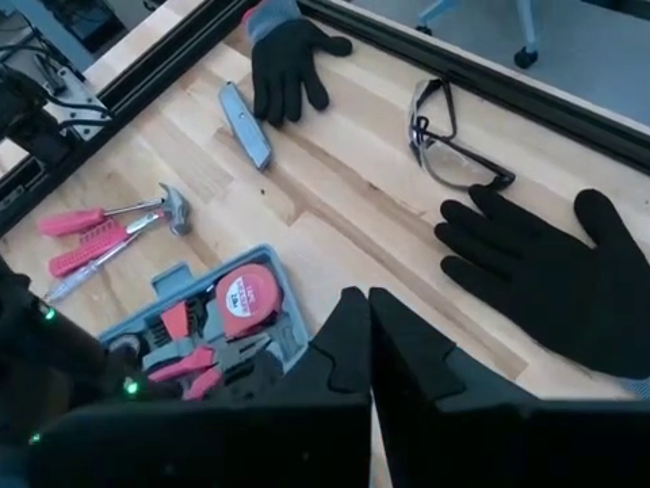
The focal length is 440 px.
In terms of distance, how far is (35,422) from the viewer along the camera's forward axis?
16.3 centimetres

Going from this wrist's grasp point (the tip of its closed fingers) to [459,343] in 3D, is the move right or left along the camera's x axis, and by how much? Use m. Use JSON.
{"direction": "right", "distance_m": 0.094}

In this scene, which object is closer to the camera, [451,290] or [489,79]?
[451,290]

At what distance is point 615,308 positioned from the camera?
0.298m

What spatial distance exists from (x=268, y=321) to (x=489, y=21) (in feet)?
4.749

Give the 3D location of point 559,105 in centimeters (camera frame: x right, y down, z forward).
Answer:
(21.2, -12.5, 39.2)

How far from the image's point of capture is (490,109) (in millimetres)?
431

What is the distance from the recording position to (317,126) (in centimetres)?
49.5

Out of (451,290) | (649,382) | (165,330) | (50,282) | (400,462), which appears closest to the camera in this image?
(400,462)

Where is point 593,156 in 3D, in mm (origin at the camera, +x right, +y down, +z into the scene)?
(232, -75, 374)

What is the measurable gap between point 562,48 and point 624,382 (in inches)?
52.68

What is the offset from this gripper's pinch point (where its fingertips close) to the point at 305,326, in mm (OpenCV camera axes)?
(-29, 54, 281)

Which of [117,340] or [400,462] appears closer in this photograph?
[400,462]

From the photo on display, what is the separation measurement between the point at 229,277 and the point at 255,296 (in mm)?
36

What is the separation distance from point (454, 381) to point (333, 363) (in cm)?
1.8

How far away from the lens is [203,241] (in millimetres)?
472

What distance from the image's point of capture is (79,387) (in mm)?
220

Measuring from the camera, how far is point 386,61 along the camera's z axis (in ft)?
1.665

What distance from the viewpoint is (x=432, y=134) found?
0.421 m

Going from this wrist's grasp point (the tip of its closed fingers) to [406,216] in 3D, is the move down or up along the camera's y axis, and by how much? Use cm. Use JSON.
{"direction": "up", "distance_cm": 4.4}

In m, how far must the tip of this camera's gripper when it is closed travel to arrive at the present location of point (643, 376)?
0.268

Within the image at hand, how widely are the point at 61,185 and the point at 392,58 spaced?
46.4 cm

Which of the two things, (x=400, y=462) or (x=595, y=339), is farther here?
(x=595, y=339)

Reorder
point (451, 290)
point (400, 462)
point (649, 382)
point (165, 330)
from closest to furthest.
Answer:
point (400, 462), point (649, 382), point (451, 290), point (165, 330)

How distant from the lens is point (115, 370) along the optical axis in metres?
0.240

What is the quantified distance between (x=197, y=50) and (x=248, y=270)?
380 mm

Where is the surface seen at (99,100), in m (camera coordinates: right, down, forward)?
(-0.305, -0.194, 0.595)
